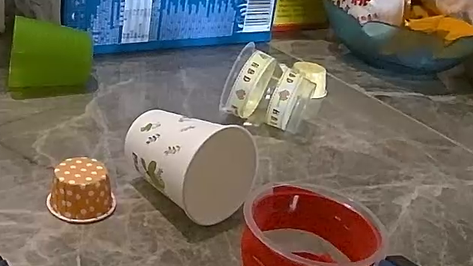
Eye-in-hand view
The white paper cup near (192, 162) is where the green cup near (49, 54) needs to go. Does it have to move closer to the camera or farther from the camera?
closer
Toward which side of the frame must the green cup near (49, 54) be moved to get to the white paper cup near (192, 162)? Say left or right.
right
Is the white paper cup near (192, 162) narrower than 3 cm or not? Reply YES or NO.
NO
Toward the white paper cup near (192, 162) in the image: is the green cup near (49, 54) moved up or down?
down
